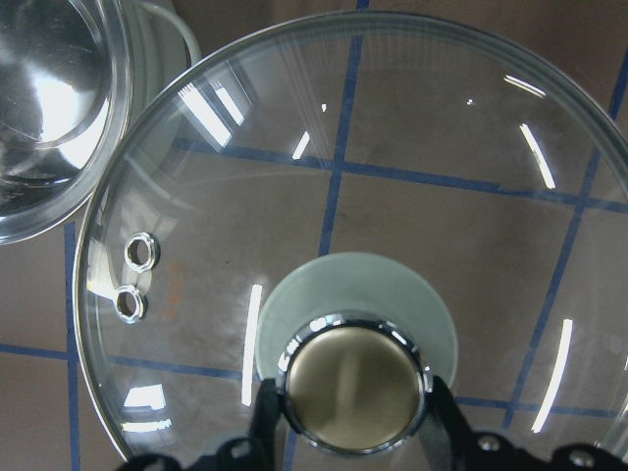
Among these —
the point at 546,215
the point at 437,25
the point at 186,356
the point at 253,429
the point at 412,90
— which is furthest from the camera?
the point at 546,215

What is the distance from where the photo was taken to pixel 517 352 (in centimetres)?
47.9

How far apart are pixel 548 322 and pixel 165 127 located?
0.430 metres

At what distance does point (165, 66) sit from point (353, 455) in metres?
0.259

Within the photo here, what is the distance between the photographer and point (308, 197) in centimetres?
35.9

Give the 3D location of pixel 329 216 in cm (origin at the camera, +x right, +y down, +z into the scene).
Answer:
(0.9, -1.5, 42.4)

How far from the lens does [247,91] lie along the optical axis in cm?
20.6

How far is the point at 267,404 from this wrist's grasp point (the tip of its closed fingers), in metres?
0.037

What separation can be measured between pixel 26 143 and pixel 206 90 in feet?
0.827

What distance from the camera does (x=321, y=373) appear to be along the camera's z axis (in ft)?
0.435

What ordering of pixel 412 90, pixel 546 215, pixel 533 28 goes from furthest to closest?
pixel 546 215
pixel 533 28
pixel 412 90

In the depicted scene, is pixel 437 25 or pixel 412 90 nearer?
pixel 437 25

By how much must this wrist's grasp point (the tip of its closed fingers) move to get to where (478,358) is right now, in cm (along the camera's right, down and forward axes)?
(15.7, 7.4, 32.1)

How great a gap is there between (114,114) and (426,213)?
0.280m

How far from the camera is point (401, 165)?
41.6 centimetres

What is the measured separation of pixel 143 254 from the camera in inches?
8.50

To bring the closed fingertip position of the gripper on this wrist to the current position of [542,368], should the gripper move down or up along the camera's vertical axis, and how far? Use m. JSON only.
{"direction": "down", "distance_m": 0.086}

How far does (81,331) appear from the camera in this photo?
195 millimetres

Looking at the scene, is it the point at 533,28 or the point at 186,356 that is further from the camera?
the point at 533,28

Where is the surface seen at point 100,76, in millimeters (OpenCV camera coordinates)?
(-171, -122, 353)

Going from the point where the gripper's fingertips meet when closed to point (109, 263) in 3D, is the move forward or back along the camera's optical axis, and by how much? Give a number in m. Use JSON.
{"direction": "forward", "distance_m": 0.043}

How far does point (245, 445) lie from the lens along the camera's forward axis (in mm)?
110

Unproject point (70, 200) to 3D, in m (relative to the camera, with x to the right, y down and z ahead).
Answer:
(-0.164, -0.021, 0.297)

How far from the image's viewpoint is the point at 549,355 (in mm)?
480

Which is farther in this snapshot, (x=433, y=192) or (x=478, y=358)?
(x=478, y=358)

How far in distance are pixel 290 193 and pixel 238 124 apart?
134 mm

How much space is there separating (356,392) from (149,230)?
13.3cm
